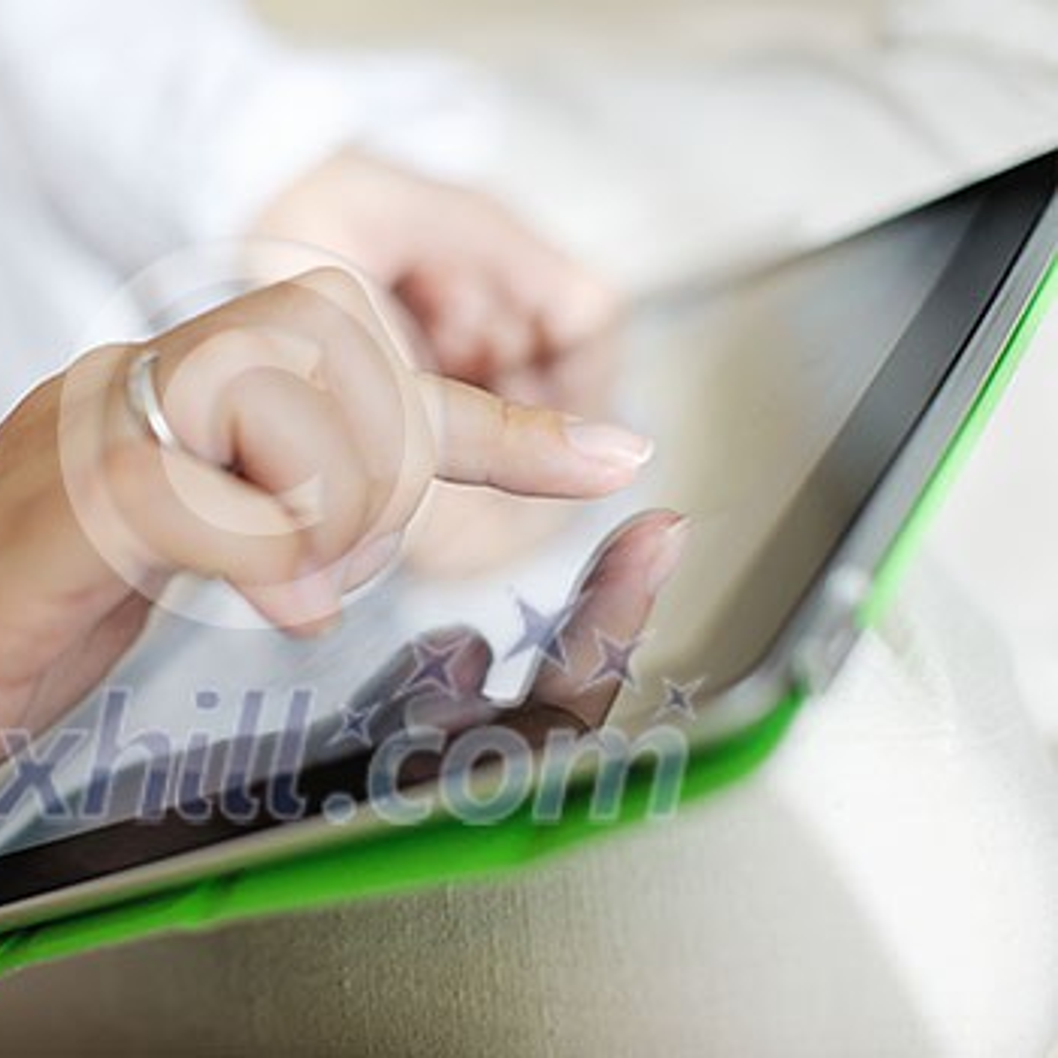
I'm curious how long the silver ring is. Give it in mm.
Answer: 17 millimetres
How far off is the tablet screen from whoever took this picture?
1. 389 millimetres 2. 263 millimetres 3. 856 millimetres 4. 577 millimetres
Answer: 4
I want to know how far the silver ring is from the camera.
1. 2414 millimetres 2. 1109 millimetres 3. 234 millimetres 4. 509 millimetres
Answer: 4
